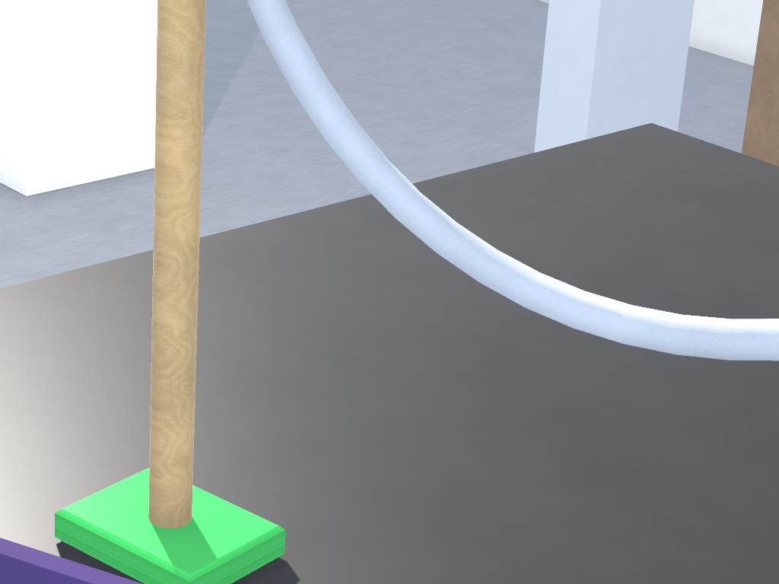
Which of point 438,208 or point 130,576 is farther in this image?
point 130,576

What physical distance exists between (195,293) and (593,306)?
18.6 cm

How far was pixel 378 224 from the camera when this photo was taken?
113.2cm

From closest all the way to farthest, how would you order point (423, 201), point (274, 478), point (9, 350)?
point (423, 201) → point (274, 478) → point (9, 350)

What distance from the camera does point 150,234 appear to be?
2927 mm

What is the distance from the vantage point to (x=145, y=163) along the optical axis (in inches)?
125.36

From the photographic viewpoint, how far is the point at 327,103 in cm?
64.9

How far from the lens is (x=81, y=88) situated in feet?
9.979

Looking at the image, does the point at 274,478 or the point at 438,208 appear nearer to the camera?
the point at 438,208

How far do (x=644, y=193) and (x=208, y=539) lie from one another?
1.785 feet

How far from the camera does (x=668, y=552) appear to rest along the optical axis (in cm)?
79.5

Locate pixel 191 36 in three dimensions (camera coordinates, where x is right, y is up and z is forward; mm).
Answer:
(-71, 92, 681)

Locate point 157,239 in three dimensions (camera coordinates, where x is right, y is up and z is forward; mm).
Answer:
(-87, 20, 713)

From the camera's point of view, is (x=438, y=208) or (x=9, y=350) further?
(x=9, y=350)

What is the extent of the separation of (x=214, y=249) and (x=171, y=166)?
1.249ft

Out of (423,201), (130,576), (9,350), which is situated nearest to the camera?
(423,201)

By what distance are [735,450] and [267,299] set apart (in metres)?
0.270

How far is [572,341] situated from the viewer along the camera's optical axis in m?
0.991

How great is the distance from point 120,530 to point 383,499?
124mm

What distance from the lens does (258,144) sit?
11.041 ft

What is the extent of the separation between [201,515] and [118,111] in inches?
94.47

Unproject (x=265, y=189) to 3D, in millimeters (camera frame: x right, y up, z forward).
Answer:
(-205, 170, 3148)

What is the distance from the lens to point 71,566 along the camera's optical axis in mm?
528
